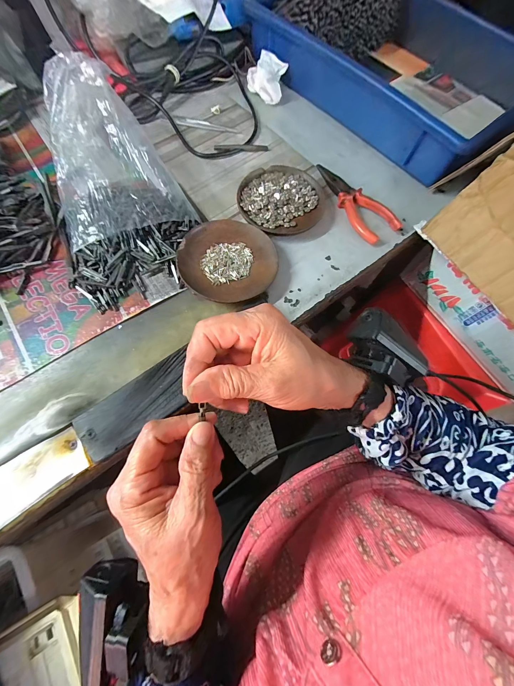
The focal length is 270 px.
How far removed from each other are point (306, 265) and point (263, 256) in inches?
2.24

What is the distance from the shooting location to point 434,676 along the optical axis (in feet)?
0.444

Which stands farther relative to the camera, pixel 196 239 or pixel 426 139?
pixel 426 139

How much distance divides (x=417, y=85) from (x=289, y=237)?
418 millimetres

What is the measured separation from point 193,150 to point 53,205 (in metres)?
0.205

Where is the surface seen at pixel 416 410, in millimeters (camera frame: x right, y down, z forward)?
(135, 57, 228)

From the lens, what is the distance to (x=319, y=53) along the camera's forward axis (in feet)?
1.305

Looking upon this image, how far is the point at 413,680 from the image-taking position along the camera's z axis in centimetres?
14.1

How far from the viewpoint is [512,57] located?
424 millimetres

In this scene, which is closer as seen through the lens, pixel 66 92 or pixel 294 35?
pixel 66 92

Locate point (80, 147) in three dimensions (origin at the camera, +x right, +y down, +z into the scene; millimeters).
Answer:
(-202, -223, 308)

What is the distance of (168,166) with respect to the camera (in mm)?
383

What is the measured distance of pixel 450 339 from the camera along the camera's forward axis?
1.527 feet

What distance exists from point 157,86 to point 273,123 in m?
0.192

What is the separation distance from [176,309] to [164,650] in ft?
0.879

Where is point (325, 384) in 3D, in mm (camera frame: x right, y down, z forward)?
(46, 28, 180)

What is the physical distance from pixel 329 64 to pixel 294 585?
25.37 inches

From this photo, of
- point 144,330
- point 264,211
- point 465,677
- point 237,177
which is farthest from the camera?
point 237,177

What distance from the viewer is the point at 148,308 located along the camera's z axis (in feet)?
1.003

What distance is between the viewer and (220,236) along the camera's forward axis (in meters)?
0.334

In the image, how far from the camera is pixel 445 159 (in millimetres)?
358

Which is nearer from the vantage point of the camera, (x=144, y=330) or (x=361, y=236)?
(x=144, y=330)

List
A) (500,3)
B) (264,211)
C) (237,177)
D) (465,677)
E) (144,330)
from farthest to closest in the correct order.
1. (500,3)
2. (237,177)
3. (264,211)
4. (144,330)
5. (465,677)
